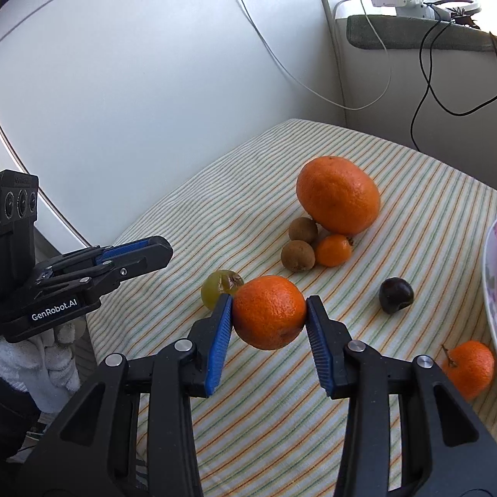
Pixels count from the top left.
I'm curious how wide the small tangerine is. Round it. roughly 1 inch
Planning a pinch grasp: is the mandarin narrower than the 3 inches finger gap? yes
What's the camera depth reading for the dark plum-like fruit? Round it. Around 5 inches.
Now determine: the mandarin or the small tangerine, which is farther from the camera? It's the small tangerine.
